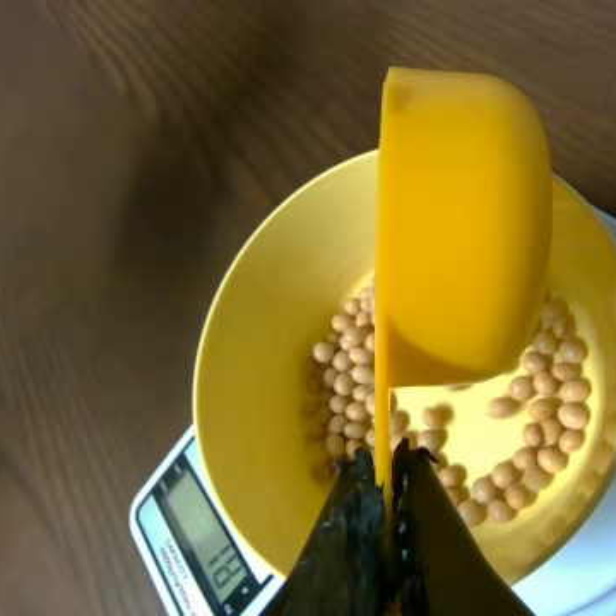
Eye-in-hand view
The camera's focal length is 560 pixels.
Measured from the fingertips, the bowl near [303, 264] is 0.100 meters away.
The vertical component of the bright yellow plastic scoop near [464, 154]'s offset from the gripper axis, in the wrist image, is 0.055 meters up.
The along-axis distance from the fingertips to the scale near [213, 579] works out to 0.077 meters.
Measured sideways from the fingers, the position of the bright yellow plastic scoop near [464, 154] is 0.016 meters right.
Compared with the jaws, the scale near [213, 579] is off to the left.
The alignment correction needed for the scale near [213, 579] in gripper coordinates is 0.060 meters left and 0.112 meters down.
